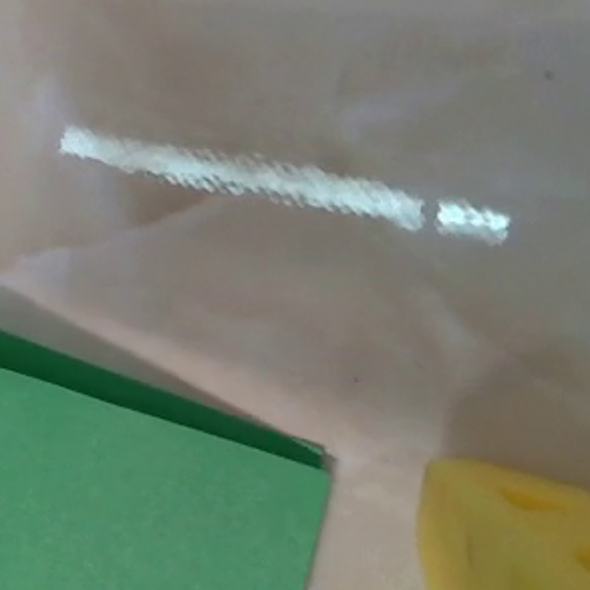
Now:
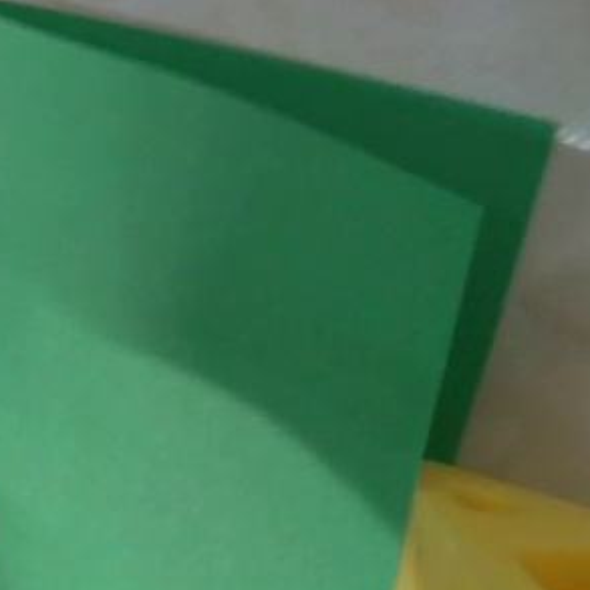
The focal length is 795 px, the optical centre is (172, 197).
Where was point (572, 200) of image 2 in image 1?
[337, 506]
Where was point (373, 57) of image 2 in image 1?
[169, 371]
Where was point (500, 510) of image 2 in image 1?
on the gripper
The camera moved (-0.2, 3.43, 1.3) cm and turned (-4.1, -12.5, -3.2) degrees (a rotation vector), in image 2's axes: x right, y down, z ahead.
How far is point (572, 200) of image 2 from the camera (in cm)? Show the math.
Match in image 1: (337, 506)
Lens distortion: small
With the camera's turn undone = (337, 506) rotated by (4.1, 12.5, 3.2) degrees = (505, 475)
Parallax in y = 475 − 200 = 275 px
Pixels from centre = 475 − 197 = 278 px
Depth = (focal length × move down − pixels from centre × move ahead) ÷ parallax = (795 × 3.43 − 278 × 1.3) ÷ 275 = (2726.85 − 361.4) ÷ 275 = 2365.45 ÷ 275 = 8.6 cm
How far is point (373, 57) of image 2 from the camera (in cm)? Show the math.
Match in image 1: (169, 371)
Lens distortion: small
With the camera's turn undone = (169, 371) rotated by (4.1, 12.5, 3.2) degrees = (336, 320)
Parallax in y = 320 − 57 = 263 px
Pixels from centre = 320 − 197 = 123 px
Depth = (focal length × move down − pixels from centre × move ahead) ÷ parallax = (795 × 3.43 − 123 × 1.3) ÷ 263 = (2726.85 − 159.9) ÷ 263 = 2566.95 ÷ 263 = 9.8 cm
